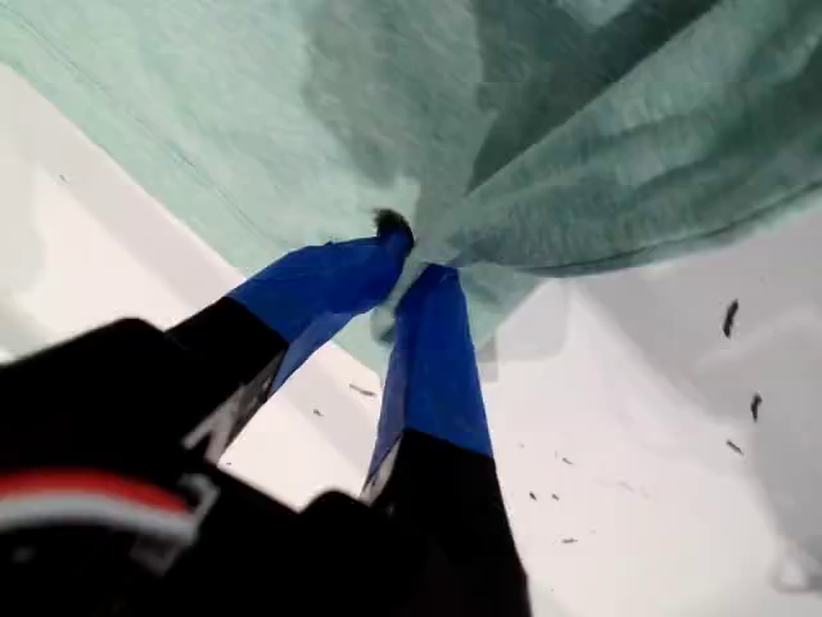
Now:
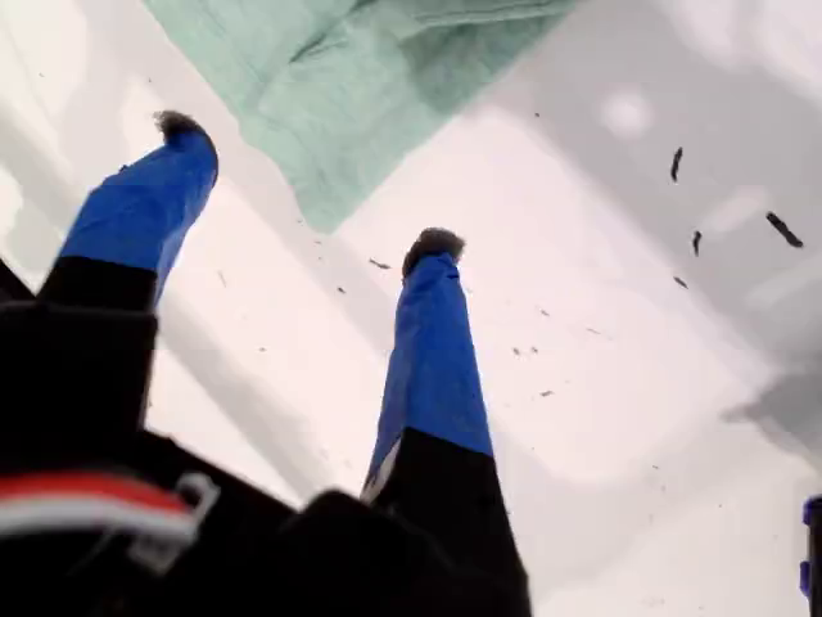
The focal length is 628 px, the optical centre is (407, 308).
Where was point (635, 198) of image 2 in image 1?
[681, 364]
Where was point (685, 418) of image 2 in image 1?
[733, 574]
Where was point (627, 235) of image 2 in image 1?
[670, 400]
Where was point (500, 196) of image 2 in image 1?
[512, 347]
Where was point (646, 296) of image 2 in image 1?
[692, 459]
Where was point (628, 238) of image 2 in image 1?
[672, 402]
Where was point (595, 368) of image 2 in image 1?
[628, 520]
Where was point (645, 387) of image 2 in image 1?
[687, 542]
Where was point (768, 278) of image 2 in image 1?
out of view
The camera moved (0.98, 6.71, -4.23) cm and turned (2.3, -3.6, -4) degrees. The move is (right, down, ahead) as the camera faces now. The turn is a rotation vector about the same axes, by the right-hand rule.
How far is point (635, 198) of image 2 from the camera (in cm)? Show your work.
Match in image 1: (681, 364)
Lens distortion: small
With the camera's turn undone = (681, 364) rotated by (-2.3, 3.6, 4) degrees = (725, 413)
Parallax in y = 413 - 198 = 215 px
Pixels from centre = 413 - 308 = 105 px
Depth = (focal length · move down - pixels from centre · move ahead) / parallax = (628 · 6.71 - 105 · (-4.23)) / 215 = (4213.88 - (-444.15)) / 215 = 4658.03 / 215 = 21.7 cm
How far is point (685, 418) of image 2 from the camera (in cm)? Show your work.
Match in image 1: (733, 574)
Lens distortion: small
With the camera's turn undone = (733, 574) rotated by (-2.3, 3.6, 4) degrees = (770, 639)
Parallax in y = 639 - 418 = 221 px
Pixels from centre = 639 - 308 = 331 px
Depth = (focal length · move down - pixels from centre · move ahead) / parallax = (628 · 6.71 - 331 · (-4.23)) / 221 = (4213.88 - (-1400.13)) / 221 = 5614.01 / 221 = 25.4 cm
